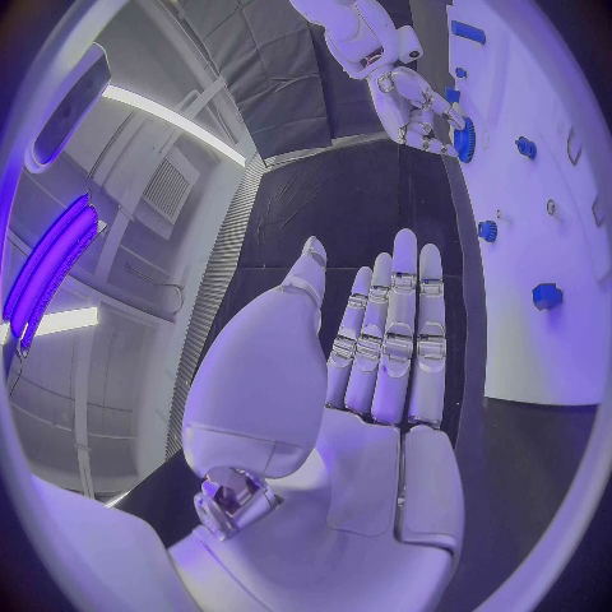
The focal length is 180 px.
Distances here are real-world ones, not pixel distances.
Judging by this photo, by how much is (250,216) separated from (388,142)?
1.05 metres

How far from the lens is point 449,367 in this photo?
0.50m

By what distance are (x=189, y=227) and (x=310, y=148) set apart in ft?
5.28

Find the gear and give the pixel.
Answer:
(463,139)

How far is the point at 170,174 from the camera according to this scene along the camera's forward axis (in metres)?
1.36

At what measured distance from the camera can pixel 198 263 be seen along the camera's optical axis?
58.57 inches

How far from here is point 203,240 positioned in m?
1.56

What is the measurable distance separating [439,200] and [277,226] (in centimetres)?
92.2

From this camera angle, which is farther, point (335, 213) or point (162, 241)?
point (162, 241)

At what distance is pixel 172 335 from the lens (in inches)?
54.63

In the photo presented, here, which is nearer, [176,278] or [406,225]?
[406,225]

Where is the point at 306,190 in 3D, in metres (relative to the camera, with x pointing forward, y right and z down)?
(1.009, -0.016, -0.594)

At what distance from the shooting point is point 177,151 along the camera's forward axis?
4.454 ft

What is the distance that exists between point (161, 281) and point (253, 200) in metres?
1.34

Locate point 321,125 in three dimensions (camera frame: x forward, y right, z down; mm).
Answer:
(891, 83, -943)

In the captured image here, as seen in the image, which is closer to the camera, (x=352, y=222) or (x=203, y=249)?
(x=352, y=222)

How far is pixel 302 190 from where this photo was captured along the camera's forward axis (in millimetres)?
1026

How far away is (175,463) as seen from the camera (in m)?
0.52
